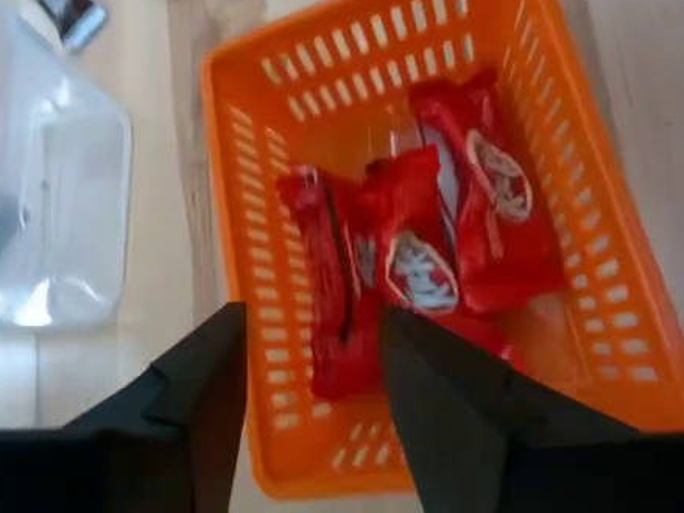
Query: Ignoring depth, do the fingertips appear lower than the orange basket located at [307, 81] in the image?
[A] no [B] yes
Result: [B]
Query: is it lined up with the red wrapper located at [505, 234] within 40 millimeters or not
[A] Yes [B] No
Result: [B]
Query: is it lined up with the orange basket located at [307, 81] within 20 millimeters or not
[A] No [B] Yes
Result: [A]
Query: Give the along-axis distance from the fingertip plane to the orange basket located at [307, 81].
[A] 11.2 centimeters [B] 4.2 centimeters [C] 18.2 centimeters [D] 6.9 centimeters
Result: [A]
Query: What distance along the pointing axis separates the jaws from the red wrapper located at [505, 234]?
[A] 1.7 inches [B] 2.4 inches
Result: [B]
